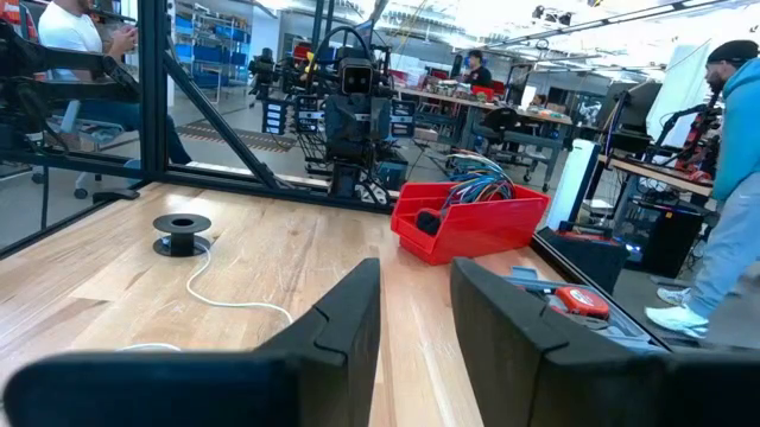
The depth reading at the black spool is 0.48 m.
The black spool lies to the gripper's left.
